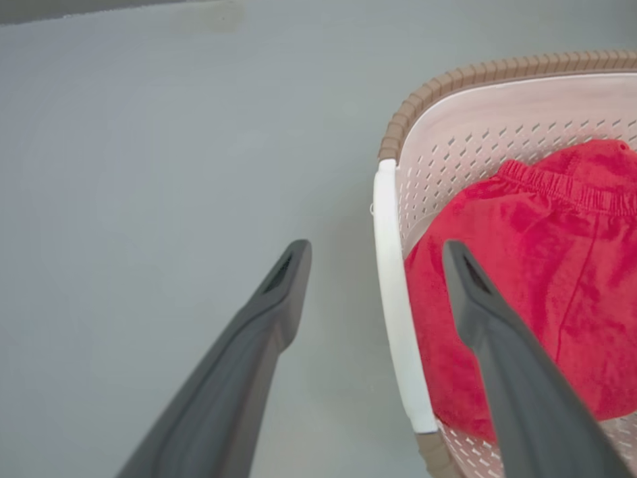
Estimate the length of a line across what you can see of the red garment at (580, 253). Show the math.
Actual size ≈ 16.6 cm
Edge pixels: (560, 151), (614, 417)
Size in pixels = sqrt((614 - 560)^2 + (417 - 151)^2) = 271 px
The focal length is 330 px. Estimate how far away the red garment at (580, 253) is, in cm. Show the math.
Depth = focal length * actual size / size in pixels = 330 * 16.6 / 271 = 20.2 cm
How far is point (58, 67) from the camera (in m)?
0.35
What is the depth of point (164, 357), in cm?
25.4
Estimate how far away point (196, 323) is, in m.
0.26
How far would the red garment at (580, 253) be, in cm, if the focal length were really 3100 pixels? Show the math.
Depth = focal length * actual size / size in pixels = 3100 * 16.6 / 271 = 189.9 cm
